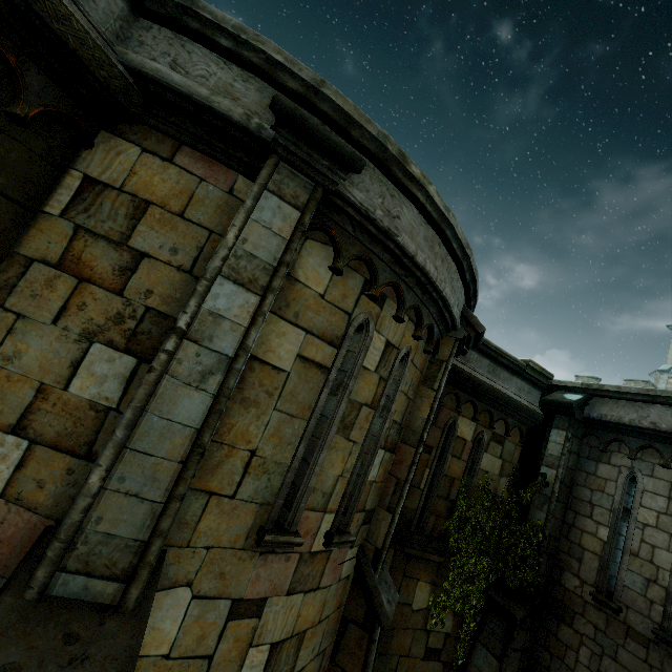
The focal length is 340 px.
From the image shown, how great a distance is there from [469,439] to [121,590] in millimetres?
7069

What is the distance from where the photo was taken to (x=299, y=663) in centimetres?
389

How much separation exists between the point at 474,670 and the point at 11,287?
995 cm

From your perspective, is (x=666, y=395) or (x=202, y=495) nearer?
(x=202, y=495)

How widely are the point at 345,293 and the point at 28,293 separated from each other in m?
2.82

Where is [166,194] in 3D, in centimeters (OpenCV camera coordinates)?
(-155, -129, 308)

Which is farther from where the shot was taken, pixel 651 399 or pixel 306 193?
pixel 651 399

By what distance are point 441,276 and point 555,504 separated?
629 centimetres

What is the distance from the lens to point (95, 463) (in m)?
2.45

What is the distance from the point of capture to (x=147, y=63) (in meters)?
2.90

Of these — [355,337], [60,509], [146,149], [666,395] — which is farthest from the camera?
[666,395]

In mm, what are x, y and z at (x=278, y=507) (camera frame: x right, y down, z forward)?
(-578, 1734, 3395)

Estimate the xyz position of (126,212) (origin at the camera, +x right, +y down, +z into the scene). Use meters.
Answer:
(-1.86, -1.10, 2.99)

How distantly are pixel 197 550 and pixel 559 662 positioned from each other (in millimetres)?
7797

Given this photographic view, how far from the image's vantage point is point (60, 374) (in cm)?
272

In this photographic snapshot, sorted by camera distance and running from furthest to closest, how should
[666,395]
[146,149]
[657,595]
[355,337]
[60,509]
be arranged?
[666,395] > [657,595] > [355,337] > [146,149] > [60,509]

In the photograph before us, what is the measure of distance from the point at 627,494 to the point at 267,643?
7.42 metres

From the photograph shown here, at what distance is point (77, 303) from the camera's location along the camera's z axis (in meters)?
2.82

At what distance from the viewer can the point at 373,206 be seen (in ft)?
11.7

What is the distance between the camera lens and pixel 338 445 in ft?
12.8

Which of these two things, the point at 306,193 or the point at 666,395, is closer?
the point at 306,193

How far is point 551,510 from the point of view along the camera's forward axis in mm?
7316

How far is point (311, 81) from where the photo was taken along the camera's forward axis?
3141 millimetres
